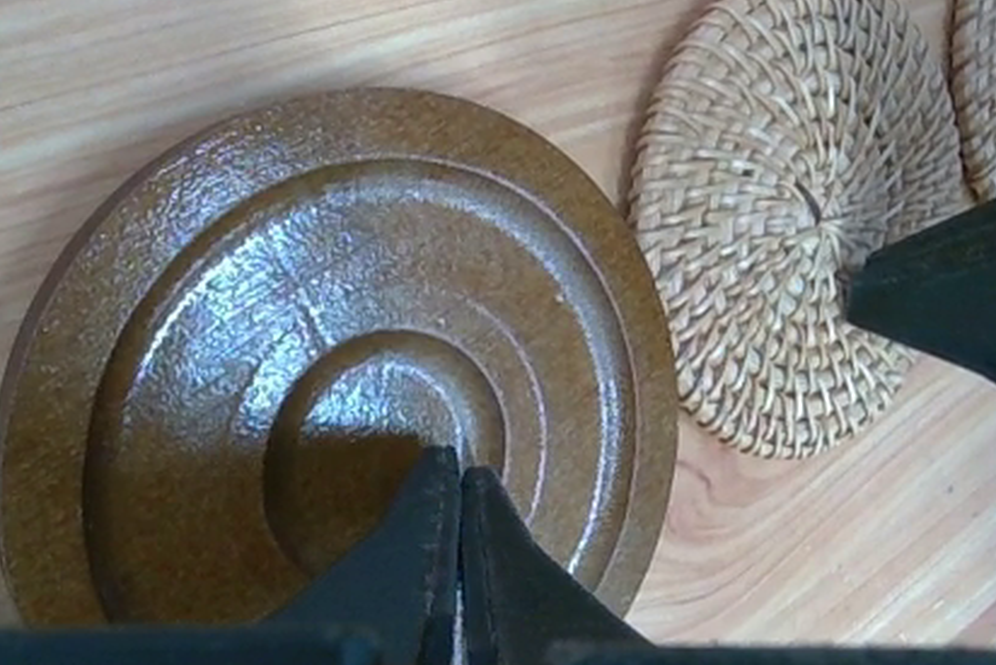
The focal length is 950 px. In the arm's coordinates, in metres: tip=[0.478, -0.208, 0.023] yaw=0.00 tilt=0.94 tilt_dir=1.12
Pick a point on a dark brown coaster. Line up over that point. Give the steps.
Dark brown coaster: pixel (339, 361)
Going straight down, the gripper lands at: (432, 465)
Error right in the picture ~ -0.021 m
Error up in the picture ~ 0.019 m
Picture right, in the arm's axes = (cos(yaw), sin(yaw)) = (cos(0.00), sin(0.00)) = (1.000, 0.000)
Picture up, in the arm's axes = (-sin(yaw), cos(yaw)) = (0.000, 1.000)
Move = error right * picture right + error up * picture up = -0.021 * (1.000, 0.000) + 0.019 * (0.000, 1.000) = (-0.021, 0.019) m
Target = tip + move = (0.478, -0.208) + (-0.021, 0.019) = (0.457, -0.189) m
Distance to move = sqrt((-0.021)**2 + 0.019**2) = 0.028 m
Lined up before the move (within 0.02 m)? 0.028 >= 0.02, so no
